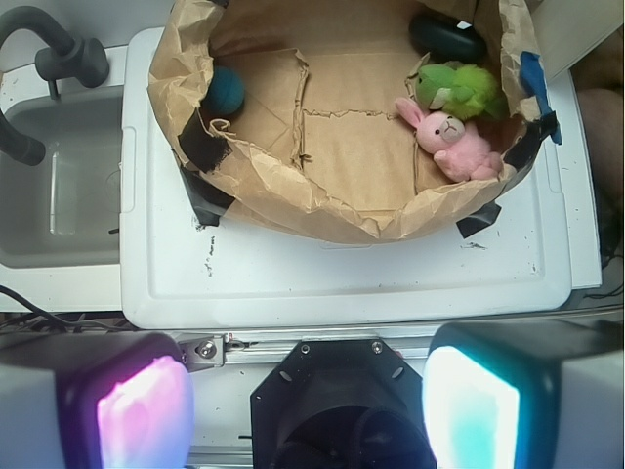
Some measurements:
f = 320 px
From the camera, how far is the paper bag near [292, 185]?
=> around 169 mm
